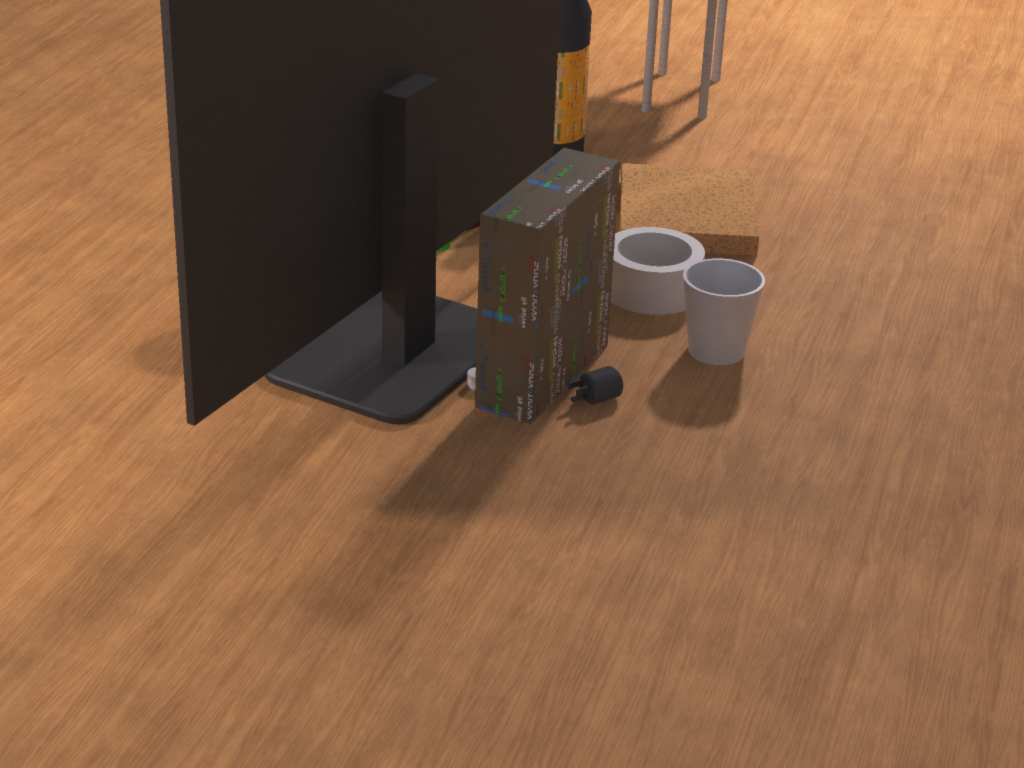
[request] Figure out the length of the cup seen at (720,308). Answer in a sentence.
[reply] Based on the photo, the length of the cup seen at (720,308) is estimated at 0.10 meters.
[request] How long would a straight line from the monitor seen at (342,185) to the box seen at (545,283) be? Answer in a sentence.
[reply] The real-world distance between the monitor seen at (342,185) and the box seen at (545,283) is approximately 0.20 meters.
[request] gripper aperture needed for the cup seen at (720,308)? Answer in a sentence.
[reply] To grasp the cup seen at (720,308), the gripper must open about 0.07 meters.
